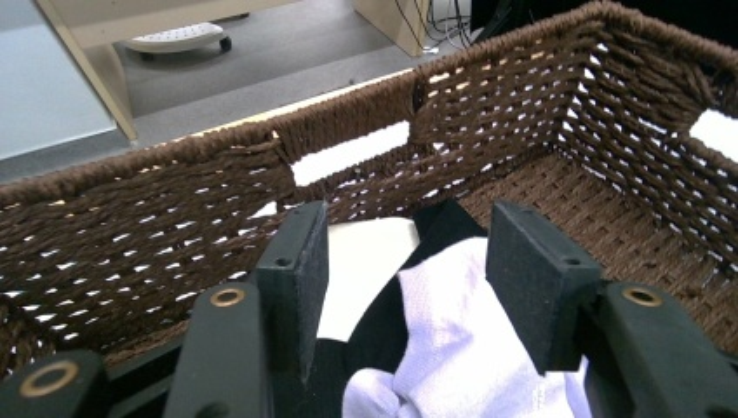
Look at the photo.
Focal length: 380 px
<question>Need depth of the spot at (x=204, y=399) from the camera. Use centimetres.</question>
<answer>4.9 centimetres</answer>
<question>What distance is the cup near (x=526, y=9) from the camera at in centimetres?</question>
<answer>I can't see the cup here.</answer>
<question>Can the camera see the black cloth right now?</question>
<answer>yes</answer>
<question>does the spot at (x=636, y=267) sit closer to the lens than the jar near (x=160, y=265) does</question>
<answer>There isn't a jar in this view.</answer>
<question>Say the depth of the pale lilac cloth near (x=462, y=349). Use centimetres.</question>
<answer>17.3 centimetres</answer>
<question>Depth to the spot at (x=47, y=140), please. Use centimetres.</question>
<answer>118.9 centimetres</answer>
